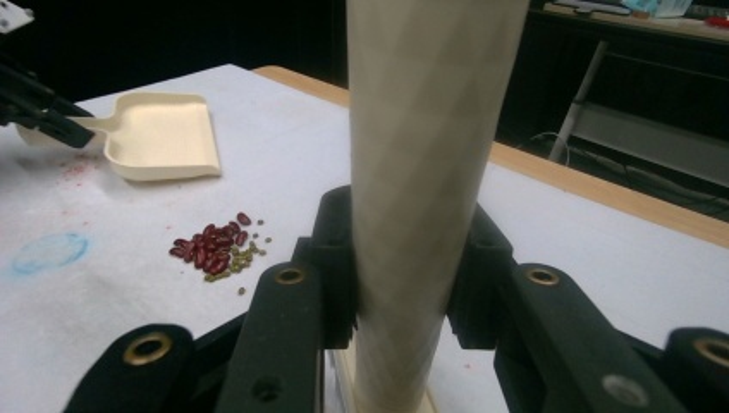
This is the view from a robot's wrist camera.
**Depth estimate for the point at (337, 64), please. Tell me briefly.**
178.2 cm or so.

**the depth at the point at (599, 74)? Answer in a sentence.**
Its depth is about 140.2 cm.

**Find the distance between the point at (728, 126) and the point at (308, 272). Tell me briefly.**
Roughly 173.2 cm.

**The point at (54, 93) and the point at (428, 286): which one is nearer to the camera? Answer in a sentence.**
The point at (428, 286) is the nearer one.

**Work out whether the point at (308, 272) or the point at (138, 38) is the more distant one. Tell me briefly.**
The point at (138, 38).

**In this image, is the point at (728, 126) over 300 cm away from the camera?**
No

